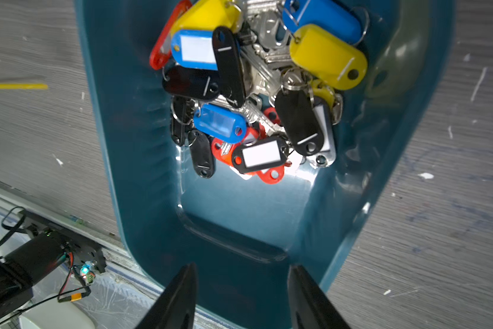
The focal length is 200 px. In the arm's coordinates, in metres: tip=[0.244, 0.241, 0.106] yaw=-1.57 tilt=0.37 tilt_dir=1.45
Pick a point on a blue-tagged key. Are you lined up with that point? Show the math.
Blue-tagged key: pixel (192, 43)
Where the gripper would land: (286, 179)
Gap right in the image ≈ -0.061 m
Gap up in the image ≈ 0.096 m
Image right, in the arm's axes = (cos(yaw), sin(yaw)) = (cos(-1.57), sin(-1.57)) = (0.001, -1.000)
Image up, in the arm's axes = (-sin(yaw), cos(yaw)) = (1.000, 0.001)
Move = gap right * image right + gap up * image up = -0.061 * (0.001, -1.000) + 0.096 * (1.000, 0.001) = (0.096, 0.061) m
Goal = tip + move = (0.244, 0.241) + (0.096, 0.061) = (0.340, 0.302) m
Length of the move = sqrt(0.096^2 + 0.061^2) = 0.114 m
Lined up (within 0.02 m)? 0.114 >= 0.02, so no
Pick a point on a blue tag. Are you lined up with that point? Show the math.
Blue tag: pixel (308, 6)
Where the gripper would land: (286, 179)
Gap right in the image ≈ 0.007 m
Gap up in the image ≈ 0.112 m
Image right, in the arm's axes = (cos(yaw), sin(yaw)) = (cos(-1.57), sin(-1.57)) = (0.001, -1.000)
Image up, in the arm's axes = (-sin(yaw), cos(yaw)) = (1.000, 0.001)
Move = gap right * image right + gap up * image up = 0.007 * (0.001, -1.000) + 0.112 * (1.000, 0.001) = (0.112, -0.007) m
Goal = tip + move = (0.244, 0.241) + (0.112, -0.007) = (0.356, 0.234) m
Length of the move = sqrt(0.112^2 + (-0.007)^2) = 0.112 m
Lined up (within 0.02 m)? 0.112 >= 0.02, so no
